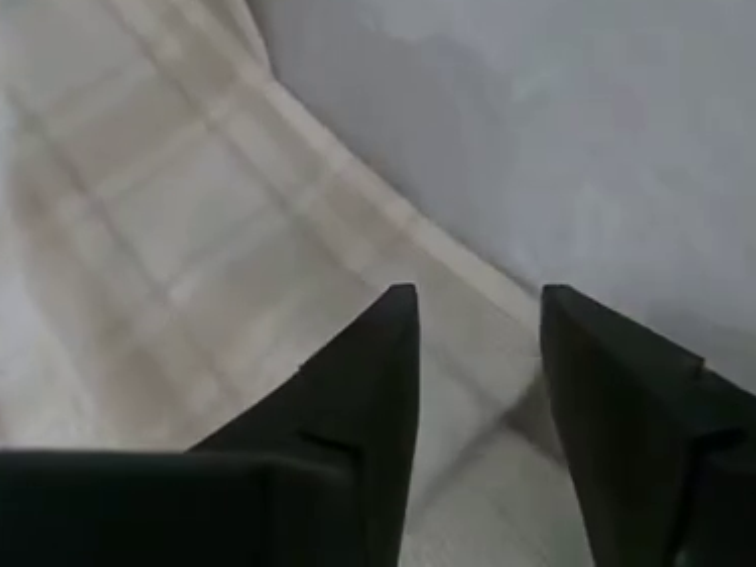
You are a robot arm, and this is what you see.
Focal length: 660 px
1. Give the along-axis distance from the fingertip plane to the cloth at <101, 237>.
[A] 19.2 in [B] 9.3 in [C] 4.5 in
C
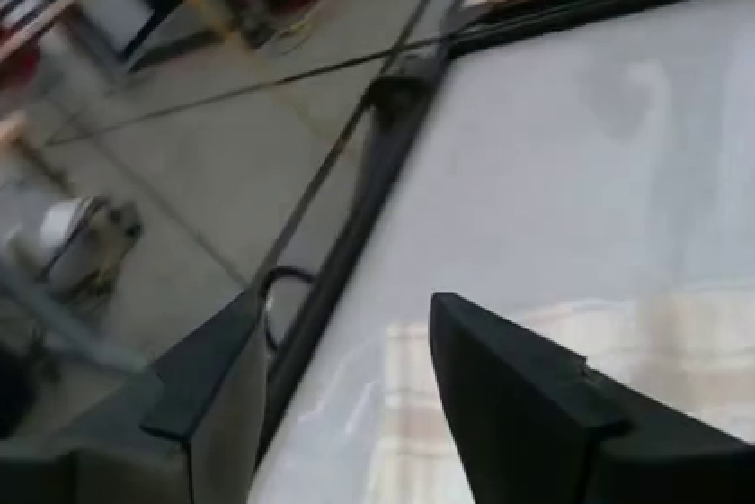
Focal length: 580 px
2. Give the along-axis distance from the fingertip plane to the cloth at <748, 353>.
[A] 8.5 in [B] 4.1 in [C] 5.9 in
C
